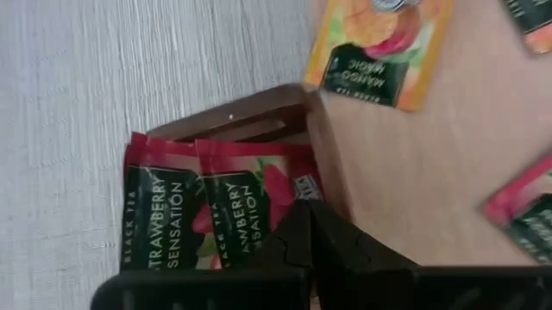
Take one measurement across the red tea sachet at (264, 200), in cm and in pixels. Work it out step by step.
True size ≈ 4.6 cm
Opposite edges: (209, 204), (322, 196)
Size in pixels = √((322 − 209)² + (204 − 196)²) = 113 px
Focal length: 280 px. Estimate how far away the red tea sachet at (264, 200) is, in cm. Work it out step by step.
Distance from the camera = focal length × true size / size in pixels = 280 × 4.6 / 113 = 11.4 cm
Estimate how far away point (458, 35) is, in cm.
14.6
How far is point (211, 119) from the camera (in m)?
0.11
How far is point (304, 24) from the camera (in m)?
0.17
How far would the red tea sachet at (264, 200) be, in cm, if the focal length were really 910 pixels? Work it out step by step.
Distance from the camera = focal length × true size / size in pixels = 910 × 4.6 / 113 = 37.0 cm
